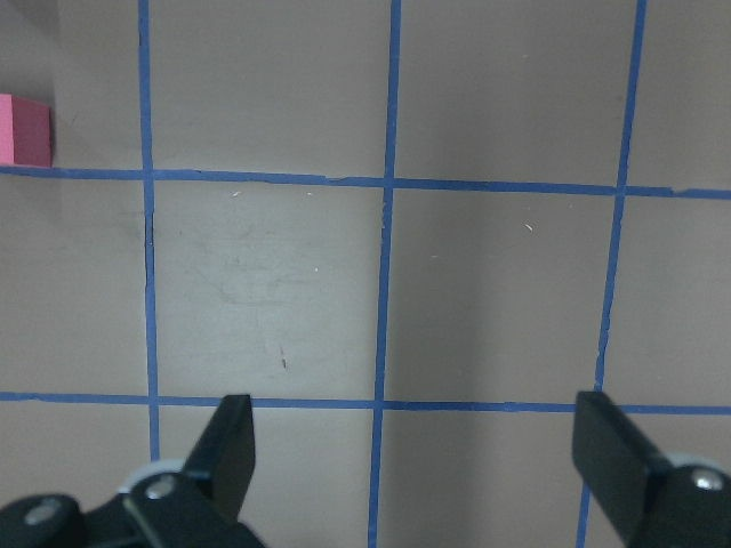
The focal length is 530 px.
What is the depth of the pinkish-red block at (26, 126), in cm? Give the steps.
Real size ≈ 6.1 cm
Endpoints: (26, 98), (26, 166)
Size in the image = 166 - 98 = 68 px
Distance from the camera = focal length · real size / size in the image = 530 · 6.1 / 68 = 47.5 cm
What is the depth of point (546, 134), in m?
0.540
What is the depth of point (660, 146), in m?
0.546
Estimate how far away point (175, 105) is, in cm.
52.2
